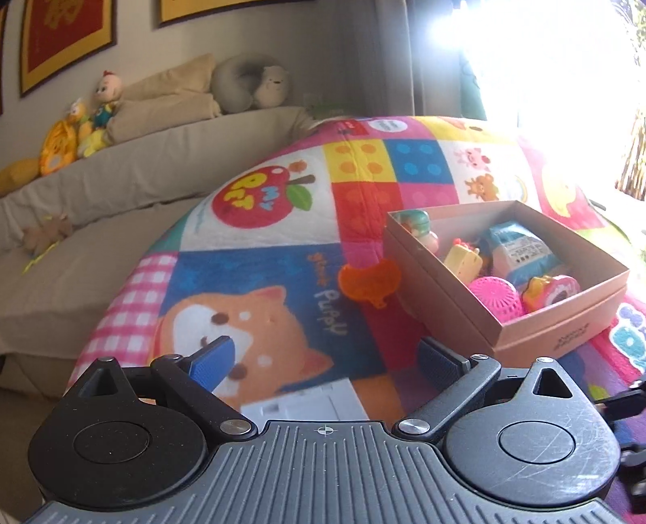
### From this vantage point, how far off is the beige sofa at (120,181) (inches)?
Approximately 37.6 in.

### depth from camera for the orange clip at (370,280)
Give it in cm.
Close to 31.7 cm.

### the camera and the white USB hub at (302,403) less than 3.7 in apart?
No.

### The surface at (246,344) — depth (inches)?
Roughly 9.8 in.

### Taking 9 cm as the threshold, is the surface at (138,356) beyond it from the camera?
Yes.

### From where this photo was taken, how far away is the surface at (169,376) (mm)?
That's 79 mm.

